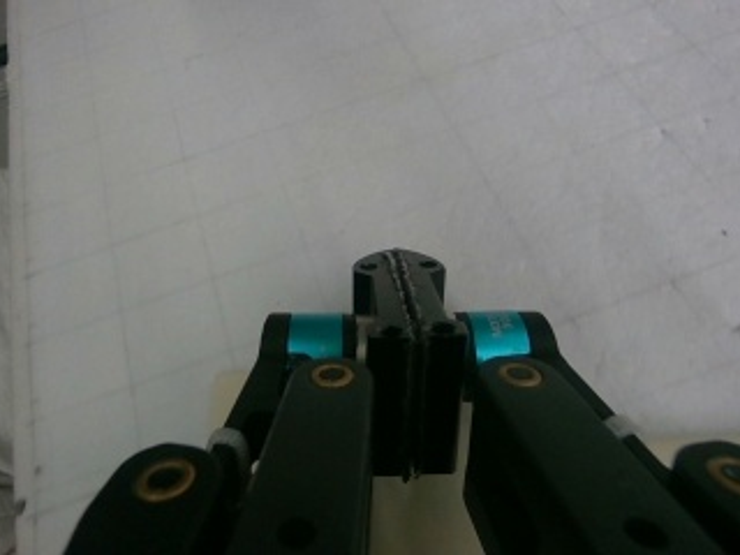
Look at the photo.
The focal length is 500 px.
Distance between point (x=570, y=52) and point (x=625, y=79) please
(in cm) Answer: I get 1.8 cm.
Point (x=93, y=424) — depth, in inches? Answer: I'd estimate 4.2 in.
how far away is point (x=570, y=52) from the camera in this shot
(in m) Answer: Estimated at 0.147 m.
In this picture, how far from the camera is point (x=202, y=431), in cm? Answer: Somewhere near 10.4 cm.
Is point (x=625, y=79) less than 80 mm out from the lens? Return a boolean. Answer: false
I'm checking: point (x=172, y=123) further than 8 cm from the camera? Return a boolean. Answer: true
